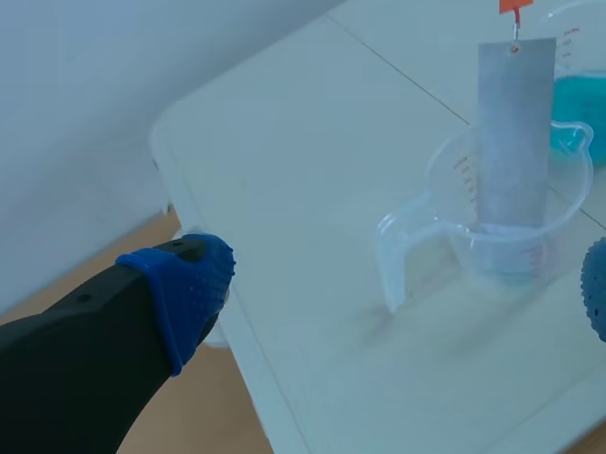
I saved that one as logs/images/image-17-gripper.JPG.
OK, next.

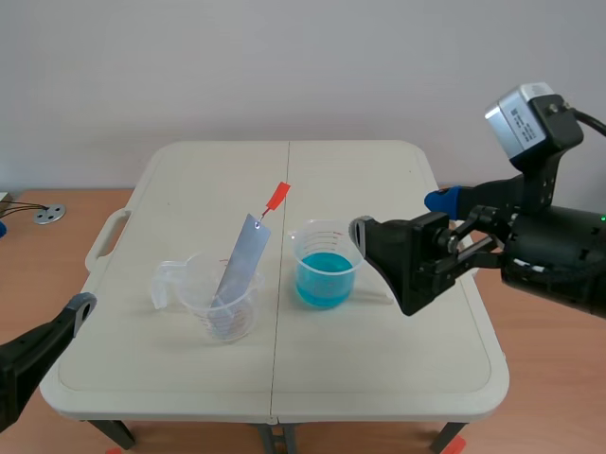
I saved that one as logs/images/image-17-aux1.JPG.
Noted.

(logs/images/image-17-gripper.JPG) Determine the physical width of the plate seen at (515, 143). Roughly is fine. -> approx. 0.04 metres
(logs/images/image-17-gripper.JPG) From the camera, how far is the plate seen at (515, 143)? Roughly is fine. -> approx. 0.29 metres
